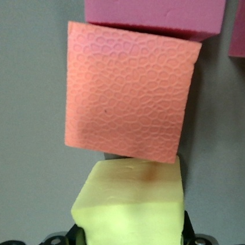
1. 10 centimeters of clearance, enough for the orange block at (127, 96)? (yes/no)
Yes
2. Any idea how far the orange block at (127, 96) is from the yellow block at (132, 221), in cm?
Roughly 7 centimeters.
